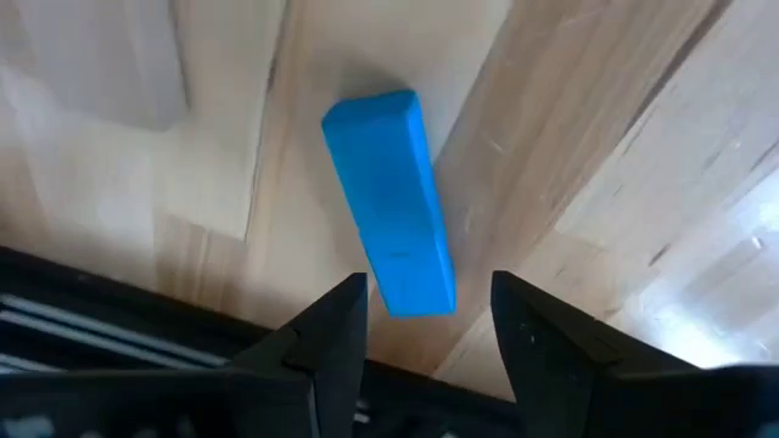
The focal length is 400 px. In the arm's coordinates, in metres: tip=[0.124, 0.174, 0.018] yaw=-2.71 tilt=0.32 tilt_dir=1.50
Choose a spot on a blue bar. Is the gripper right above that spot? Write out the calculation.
Blue bar: at (390, 201)
Spot straight below the gripper: (440, 246)
Gap right in the image ≈ -0.015 m
Gap up in the image ≈ 0.017 m
Image right, in the arm's axes = (cos(yaw), sin(yaw)) = (cos(-2.71), sin(-2.71)) = (-0.908, -0.418)
Image up, in the arm's axes = (-sin(yaw), cos(yaw)) = (0.418, -0.908)
Move = gap right · image right + gap up · image up = -0.015 · (-0.908, -0.418) + 0.017 · (0.418, -0.908) = (0.021, -0.009) m
Target = tip + move = (0.124, 0.174) + (0.021, -0.009) = (0.145, 0.165) m
Distance to move = √(0.021² + (-0.009)²) = 0.023 m
Lined up (within 0.02 m)? 0.023 ≥ 0.02, so no
